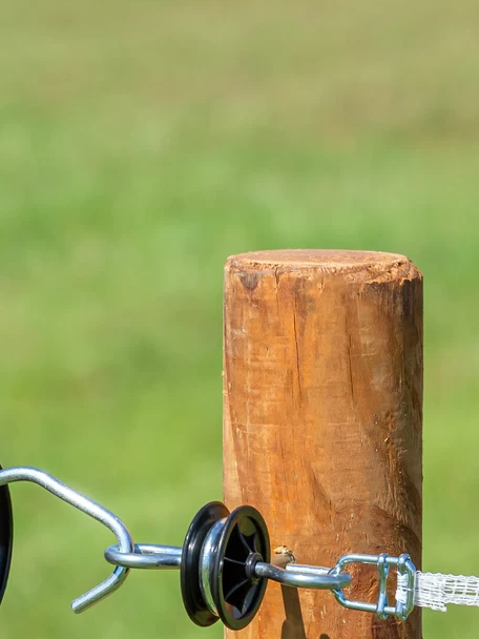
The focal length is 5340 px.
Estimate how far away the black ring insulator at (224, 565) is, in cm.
156.9
